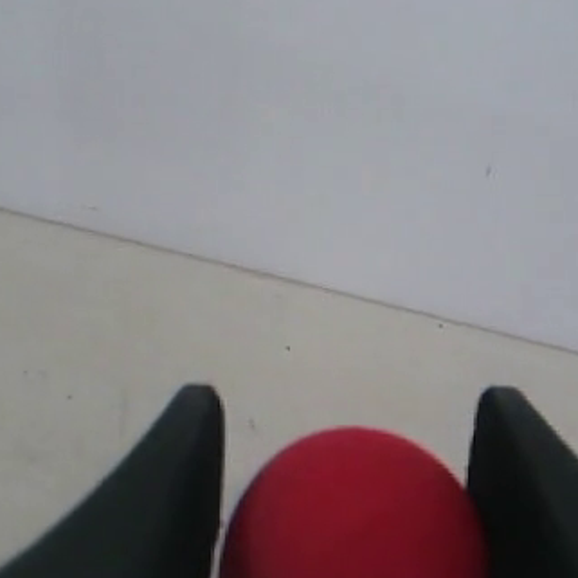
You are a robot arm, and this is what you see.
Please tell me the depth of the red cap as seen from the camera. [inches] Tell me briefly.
Maybe 3.9 inches.
